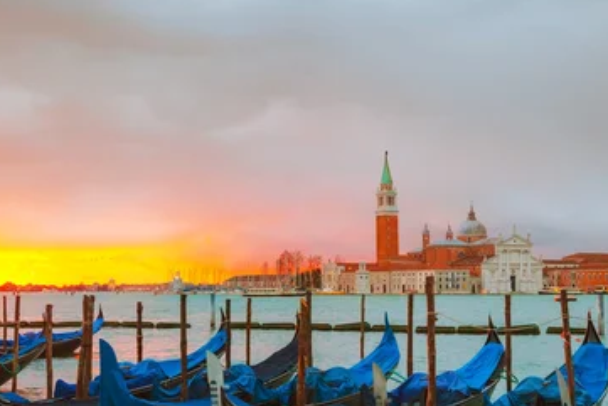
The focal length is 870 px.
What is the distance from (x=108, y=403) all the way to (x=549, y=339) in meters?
23.5

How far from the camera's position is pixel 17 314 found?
13415 millimetres

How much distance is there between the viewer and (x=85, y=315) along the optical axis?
9.36 m

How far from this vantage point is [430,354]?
8.10 meters

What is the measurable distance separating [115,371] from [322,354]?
676 inches

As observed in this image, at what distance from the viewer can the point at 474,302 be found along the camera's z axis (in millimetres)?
78097

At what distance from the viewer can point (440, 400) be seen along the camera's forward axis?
9.21m

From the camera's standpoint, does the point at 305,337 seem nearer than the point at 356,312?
Yes

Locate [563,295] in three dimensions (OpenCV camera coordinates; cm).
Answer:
(232, 83, 776)

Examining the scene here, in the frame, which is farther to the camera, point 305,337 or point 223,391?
point 305,337

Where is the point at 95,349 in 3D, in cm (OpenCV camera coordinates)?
(-569, 400, 2370)

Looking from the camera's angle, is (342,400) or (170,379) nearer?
(342,400)

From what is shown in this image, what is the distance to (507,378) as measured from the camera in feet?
37.4

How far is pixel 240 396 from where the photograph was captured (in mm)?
8497

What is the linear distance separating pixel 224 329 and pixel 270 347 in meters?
14.5

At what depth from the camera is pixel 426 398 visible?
28.8ft

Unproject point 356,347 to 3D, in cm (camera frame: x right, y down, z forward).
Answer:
(161, 448, 2683)

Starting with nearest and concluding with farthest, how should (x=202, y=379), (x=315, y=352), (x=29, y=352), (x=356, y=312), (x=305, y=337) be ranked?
(x=305, y=337) → (x=202, y=379) → (x=29, y=352) → (x=315, y=352) → (x=356, y=312)

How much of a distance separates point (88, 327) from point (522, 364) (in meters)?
13.7

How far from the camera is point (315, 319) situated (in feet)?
157

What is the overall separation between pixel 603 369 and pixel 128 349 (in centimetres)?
1815

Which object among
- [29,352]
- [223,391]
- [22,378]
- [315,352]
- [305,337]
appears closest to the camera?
[223,391]

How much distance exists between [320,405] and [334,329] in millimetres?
24806
